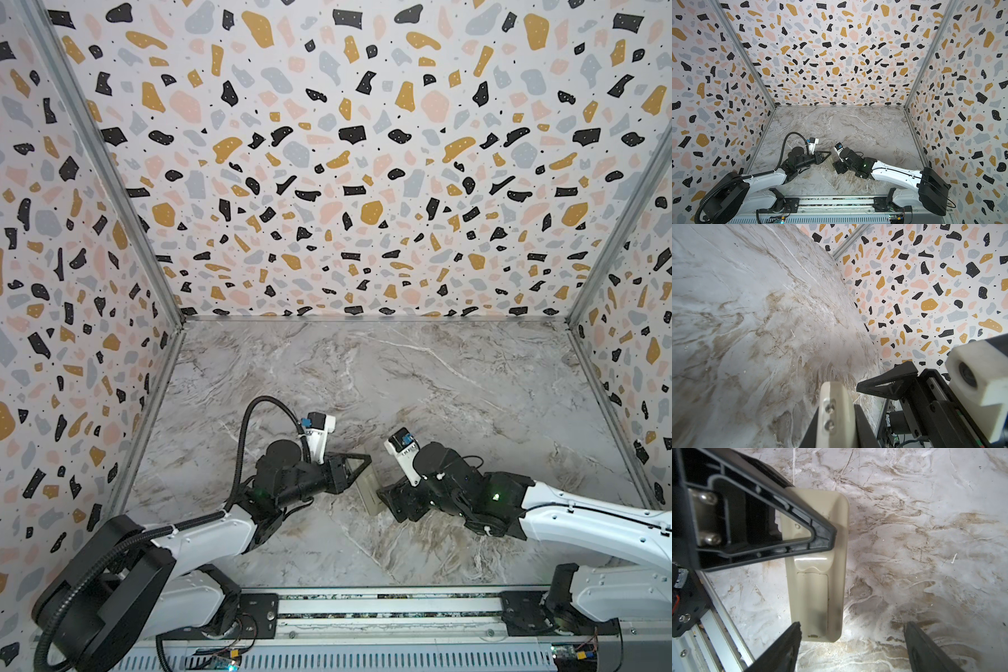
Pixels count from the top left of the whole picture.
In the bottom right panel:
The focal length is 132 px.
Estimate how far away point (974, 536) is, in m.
0.208
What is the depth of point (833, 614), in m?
0.116
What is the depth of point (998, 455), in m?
0.247
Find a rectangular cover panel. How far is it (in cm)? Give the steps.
Location: (813, 600)
Edges: (785, 564), (845, 565)
Size in the image = sqrt((845 - 785)**2 + (565 - 564)**2) = 60 px
Actual size ~ 4.7 cm
Distance = focal length * actual size / size in the image = 132 * 4.7 / 60 = 10.3 cm
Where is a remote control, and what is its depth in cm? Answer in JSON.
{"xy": [817, 580], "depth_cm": 10.2}
